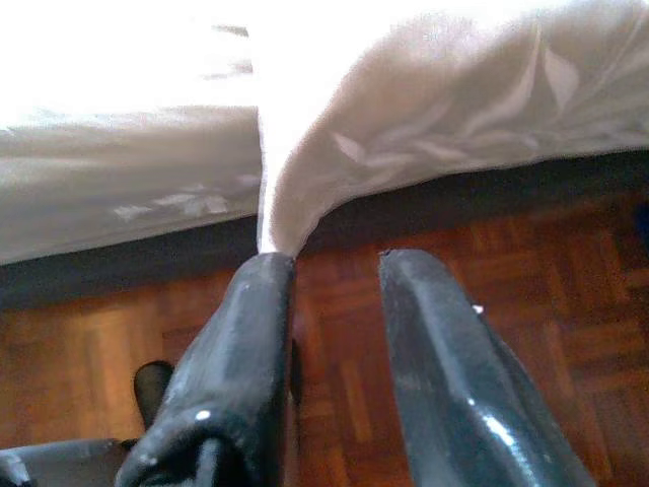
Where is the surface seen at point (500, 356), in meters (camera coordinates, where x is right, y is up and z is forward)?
(0.027, -0.017, 0.060)

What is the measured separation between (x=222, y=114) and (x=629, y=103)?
0.784 feet

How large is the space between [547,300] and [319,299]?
413 millimetres

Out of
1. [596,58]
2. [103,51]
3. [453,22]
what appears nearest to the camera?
[453,22]

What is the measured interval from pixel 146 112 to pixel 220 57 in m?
0.057

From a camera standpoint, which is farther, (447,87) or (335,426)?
(335,426)

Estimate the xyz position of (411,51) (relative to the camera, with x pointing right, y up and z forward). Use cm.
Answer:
(3.6, 7.6, 16.1)

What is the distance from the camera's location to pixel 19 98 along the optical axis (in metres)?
0.249

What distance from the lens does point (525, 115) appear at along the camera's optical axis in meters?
0.216

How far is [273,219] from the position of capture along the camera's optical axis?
169 millimetres

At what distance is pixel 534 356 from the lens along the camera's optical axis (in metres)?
0.717

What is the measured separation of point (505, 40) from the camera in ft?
0.540

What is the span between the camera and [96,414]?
68.3cm

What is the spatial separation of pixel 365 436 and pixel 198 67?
0.639m

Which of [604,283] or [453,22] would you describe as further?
[604,283]

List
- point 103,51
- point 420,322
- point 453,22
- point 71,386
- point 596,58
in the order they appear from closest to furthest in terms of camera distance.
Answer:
point 420,322 < point 453,22 < point 596,58 < point 103,51 < point 71,386

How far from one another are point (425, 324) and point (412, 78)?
131mm

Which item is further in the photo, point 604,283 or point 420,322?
point 604,283

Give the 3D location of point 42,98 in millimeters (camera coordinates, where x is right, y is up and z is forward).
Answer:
(-171, 87, 249)

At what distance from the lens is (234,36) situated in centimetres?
25.0

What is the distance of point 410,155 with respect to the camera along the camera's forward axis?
0.230 m

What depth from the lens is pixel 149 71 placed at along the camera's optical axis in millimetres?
250

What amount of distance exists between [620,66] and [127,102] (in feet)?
0.880
